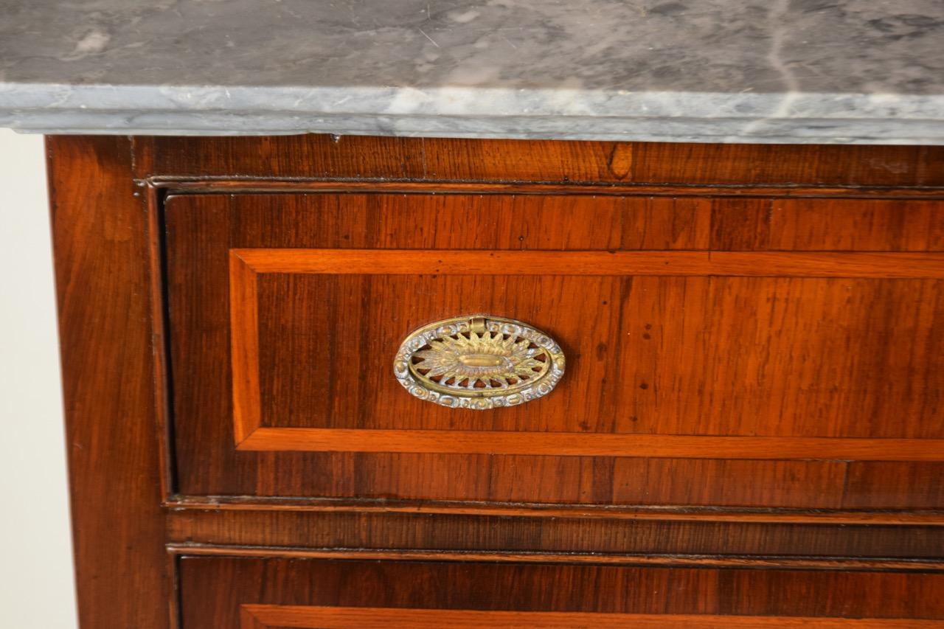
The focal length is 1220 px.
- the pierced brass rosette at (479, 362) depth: 67.8 cm.
